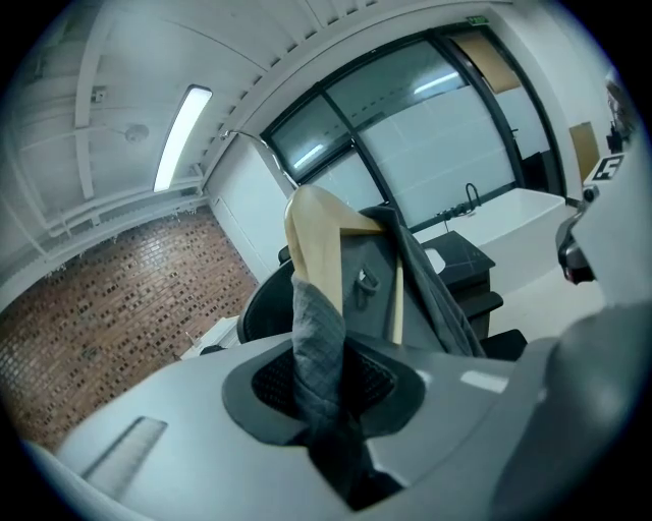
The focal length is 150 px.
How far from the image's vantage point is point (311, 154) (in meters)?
1.697

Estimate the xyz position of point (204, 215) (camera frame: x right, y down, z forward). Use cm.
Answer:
(-187.8, -69.0, 208.1)

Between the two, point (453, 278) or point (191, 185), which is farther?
point (191, 185)

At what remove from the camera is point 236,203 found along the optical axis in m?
1.974

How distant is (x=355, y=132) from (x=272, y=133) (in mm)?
1117

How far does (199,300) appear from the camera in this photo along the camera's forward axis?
1.663m

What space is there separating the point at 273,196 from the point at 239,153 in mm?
783

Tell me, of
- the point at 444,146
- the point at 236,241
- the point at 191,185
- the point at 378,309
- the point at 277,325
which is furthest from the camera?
the point at 236,241

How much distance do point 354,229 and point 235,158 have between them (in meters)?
2.319

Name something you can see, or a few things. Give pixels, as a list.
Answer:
- hanger (317, 245)

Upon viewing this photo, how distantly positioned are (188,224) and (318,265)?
2660mm

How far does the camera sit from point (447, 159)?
1.206 m

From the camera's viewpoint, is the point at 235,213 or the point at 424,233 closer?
the point at 424,233

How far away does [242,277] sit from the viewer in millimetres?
2342

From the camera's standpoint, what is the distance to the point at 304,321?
0.254 ft

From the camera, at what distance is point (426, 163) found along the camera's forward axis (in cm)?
131.7

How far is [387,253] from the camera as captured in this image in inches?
6.16

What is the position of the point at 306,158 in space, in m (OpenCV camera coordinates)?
(-0.190, -1.261, 1.737)
